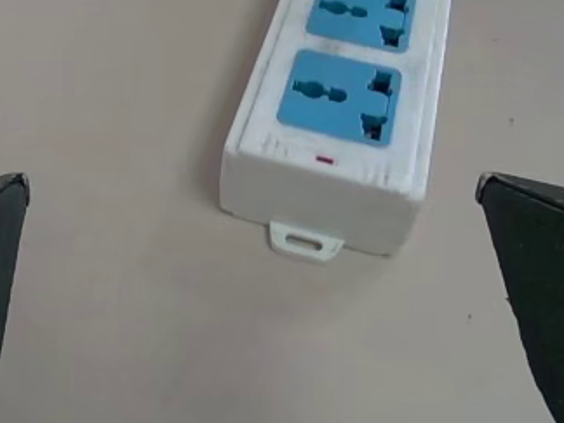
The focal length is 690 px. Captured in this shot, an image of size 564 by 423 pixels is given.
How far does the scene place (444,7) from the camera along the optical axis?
0.783ft

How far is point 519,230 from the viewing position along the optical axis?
0.099 m

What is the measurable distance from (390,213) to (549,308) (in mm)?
111

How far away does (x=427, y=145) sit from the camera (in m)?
0.204

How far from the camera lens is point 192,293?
20.8 centimetres

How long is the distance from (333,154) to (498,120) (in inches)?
3.52

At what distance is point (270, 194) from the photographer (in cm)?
20.9

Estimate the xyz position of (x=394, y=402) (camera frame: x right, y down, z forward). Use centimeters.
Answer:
(2.9, 5.1, 19.6)

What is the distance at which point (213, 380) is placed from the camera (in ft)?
0.634

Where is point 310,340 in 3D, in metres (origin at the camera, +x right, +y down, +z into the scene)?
(0.008, 0.037, 0.204)

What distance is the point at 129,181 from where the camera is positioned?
227 millimetres

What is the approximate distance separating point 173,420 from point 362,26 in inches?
5.37

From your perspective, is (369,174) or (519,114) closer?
(369,174)

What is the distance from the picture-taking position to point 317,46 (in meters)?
0.222

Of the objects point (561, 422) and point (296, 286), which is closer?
point (561, 422)

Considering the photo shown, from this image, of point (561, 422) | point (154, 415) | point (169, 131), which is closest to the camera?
point (561, 422)

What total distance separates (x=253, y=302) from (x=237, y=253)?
0.67 inches
